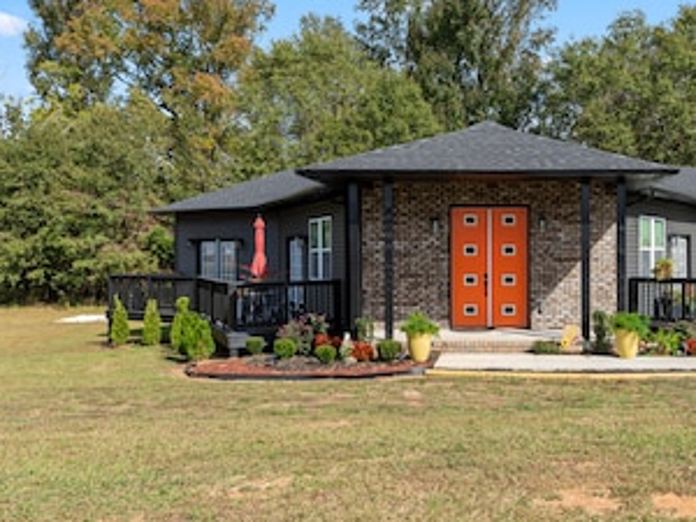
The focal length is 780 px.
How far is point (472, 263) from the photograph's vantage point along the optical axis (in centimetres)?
1424

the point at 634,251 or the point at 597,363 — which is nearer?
the point at 597,363

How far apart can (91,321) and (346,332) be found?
11.5 metres

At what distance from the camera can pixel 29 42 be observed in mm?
42451

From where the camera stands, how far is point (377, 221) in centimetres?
1432

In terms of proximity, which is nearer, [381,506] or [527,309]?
[381,506]

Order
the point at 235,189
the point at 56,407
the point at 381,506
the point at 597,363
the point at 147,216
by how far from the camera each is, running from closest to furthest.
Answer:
1. the point at 381,506
2. the point at 56,407
3. the point at 597,363
4. the point at 235,189
5. the point at 147,216

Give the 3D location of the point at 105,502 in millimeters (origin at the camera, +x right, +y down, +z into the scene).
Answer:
(-1601, 1639, 5674)

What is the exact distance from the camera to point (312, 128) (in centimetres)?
3430

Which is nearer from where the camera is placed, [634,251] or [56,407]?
[56,407]

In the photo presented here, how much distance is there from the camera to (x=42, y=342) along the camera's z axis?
59.3ft

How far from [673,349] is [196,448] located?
27.3 ft

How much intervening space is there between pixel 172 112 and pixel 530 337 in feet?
96.1

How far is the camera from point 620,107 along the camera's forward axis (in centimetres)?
3099

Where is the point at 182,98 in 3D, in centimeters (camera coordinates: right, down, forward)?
(-759, -770, 3865)

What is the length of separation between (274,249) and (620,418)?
44.2ft

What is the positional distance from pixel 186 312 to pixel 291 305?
1.80 metres

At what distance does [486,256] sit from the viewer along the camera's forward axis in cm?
1417

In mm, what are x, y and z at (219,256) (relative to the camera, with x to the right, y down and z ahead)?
(-3382, -135, 22176)

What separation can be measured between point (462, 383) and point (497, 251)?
4.28 meters

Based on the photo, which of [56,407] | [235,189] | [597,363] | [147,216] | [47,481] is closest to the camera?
[47,481]

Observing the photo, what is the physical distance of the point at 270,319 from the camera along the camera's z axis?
46.0 ft

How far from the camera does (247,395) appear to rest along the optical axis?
33.2 ft
